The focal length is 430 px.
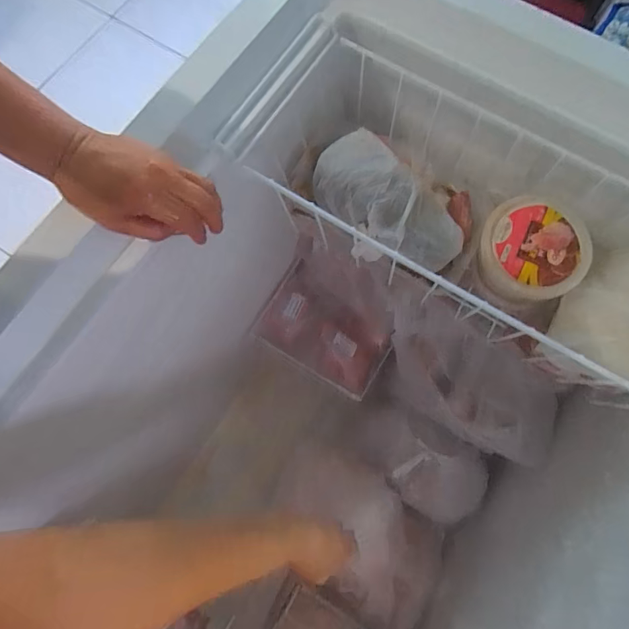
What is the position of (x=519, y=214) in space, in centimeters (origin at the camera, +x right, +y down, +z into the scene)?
(23.1, -11.3, 45.0)

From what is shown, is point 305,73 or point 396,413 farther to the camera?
point 396,413

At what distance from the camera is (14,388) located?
1.320 feet

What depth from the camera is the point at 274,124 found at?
1.550ft

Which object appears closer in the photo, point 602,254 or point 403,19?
point 403,19

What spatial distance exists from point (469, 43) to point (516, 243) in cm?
22.1

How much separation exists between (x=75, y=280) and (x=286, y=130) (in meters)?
0.272

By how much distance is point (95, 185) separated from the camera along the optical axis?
35.6 centimetres

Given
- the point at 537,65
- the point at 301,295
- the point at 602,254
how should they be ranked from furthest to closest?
the point at 301,295 → the point at 602,254 → the point at 537,65

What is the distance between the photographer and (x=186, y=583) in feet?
1.268

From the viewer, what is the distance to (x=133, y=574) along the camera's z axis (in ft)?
1.171

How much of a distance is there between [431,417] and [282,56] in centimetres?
62.1

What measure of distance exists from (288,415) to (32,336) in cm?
65.3

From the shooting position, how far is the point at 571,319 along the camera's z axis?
0.459 meters

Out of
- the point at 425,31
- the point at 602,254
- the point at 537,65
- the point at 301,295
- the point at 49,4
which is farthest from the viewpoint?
the point at 49,4

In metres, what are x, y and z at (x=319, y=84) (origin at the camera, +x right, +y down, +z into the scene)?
(0.008, -0.274, 0.487)

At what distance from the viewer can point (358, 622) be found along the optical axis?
0.724 m

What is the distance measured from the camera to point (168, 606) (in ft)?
1.226

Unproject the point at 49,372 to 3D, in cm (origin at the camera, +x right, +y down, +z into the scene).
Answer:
(-23.1, 4.8, 41.7)

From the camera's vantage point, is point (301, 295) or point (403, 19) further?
point (301, 295)

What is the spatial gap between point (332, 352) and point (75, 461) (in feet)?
1.322

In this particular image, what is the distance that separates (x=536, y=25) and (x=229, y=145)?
1.120 feet

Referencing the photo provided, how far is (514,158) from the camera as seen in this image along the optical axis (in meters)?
0.499
